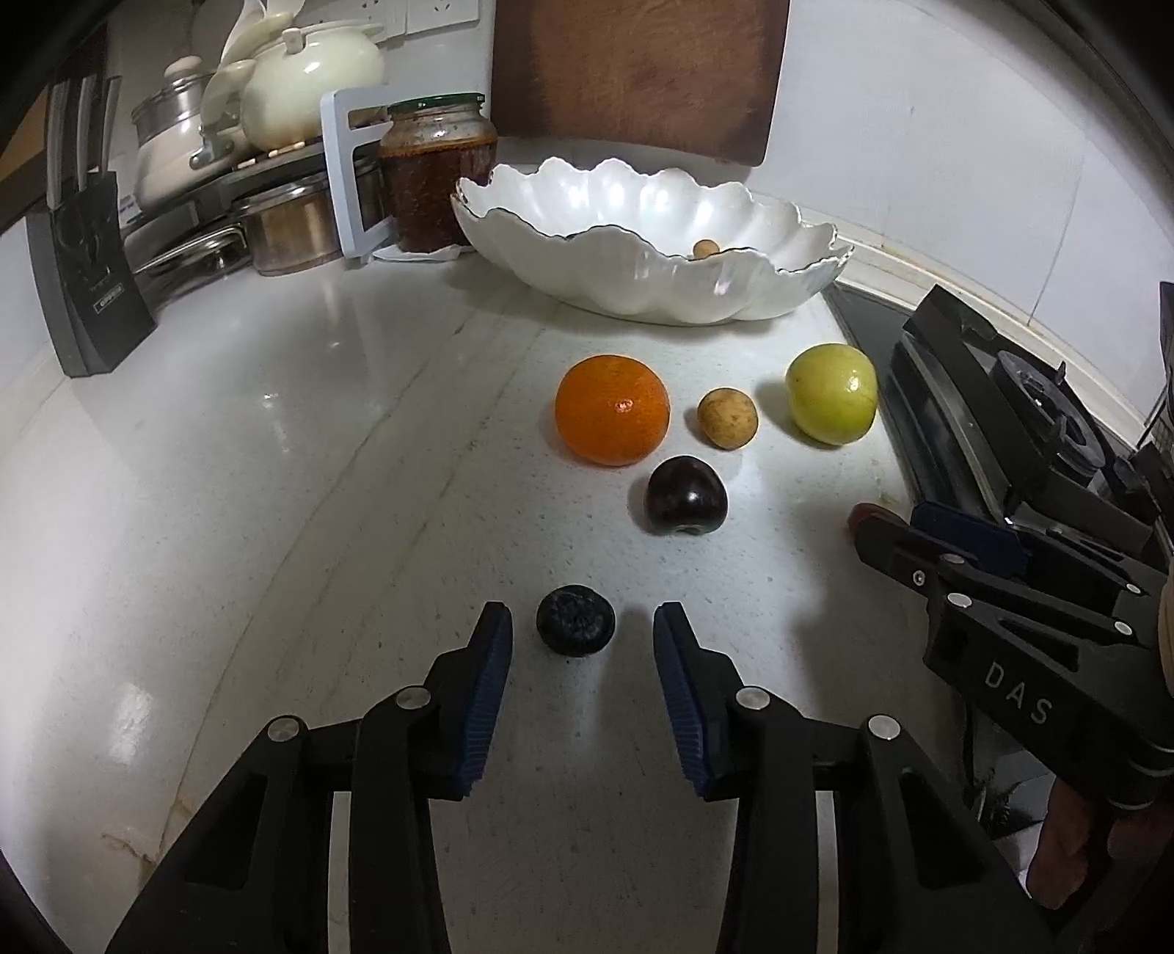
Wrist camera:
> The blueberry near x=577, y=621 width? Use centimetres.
About 2.2 centimetres.
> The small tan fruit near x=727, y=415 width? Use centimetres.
About 2.6 centimetres.
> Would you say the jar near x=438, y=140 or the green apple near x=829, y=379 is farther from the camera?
The jar.
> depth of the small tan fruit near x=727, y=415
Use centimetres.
About 17.8 centimetres.
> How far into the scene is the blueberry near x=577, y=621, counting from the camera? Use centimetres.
About 12.5 centimetres.
